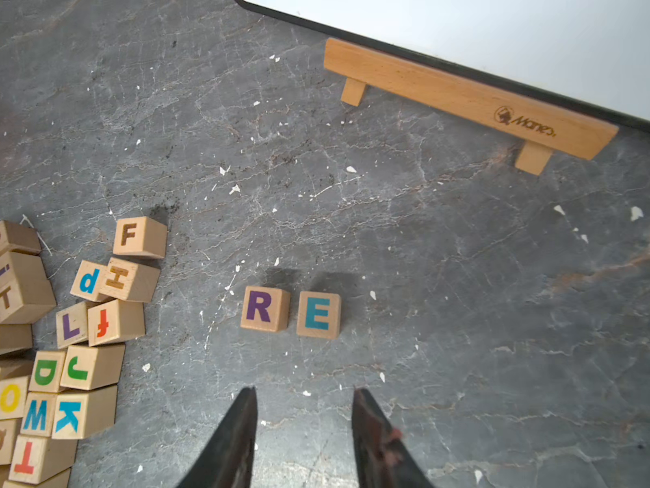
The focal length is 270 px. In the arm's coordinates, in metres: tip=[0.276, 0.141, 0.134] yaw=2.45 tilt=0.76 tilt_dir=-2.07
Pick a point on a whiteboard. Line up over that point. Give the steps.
Whiteboard: at (620, 55)
Going straight down, the gripper lands at: (339, 360)
Gap right in the image ≈ 0.162 m
Gap up in the image ≈ 0.155 m
Image right, in the arm's axes = (cos(yaw), sin(yaw)) = (cos(2.45), sin(2.45)) = (-0.770, 0.638)
Image up, in the arm's axes = (-sin(yaw), cos(yaw)) = (-0.638, -0.770)
Move = gap right · image right + gap up · image up = 0.162 · (-0.770, 0.638) + 0.155 · (-0.638, -0.770) = (-0.224, -0.016) m
Goal = tip + move = (0.276, 0.141) + (-0.224, -0.016) = (0.052, 0.125) m
Length of the move = √((-0.224)² + (-0.016)²) = 0.225 m
Lined up already (within 0.02 m)? 0.225 ≥ 0.02, so no
